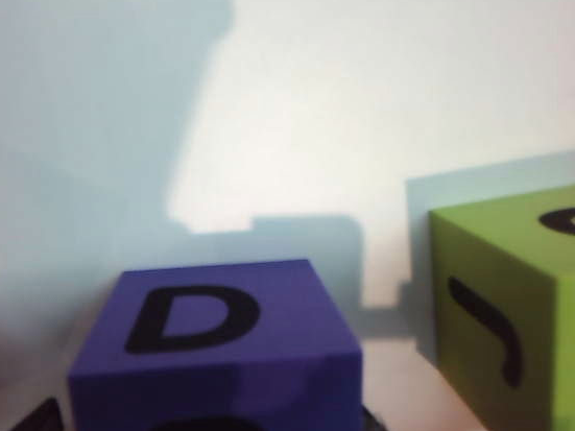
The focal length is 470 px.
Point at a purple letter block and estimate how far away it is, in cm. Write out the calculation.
Position in the image: (211, 342)
Endpoints: (72, 368), (361, 368)
Apparent size = 361 - 72 = 289 px
Actual size ≈ 5.0 cm
Distance = focal length × actual size / apparent size = 470 × 5.0 / 289 = 8.1 cm
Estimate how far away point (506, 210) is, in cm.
11.9
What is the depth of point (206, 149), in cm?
11.9
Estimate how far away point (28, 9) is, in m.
0.108
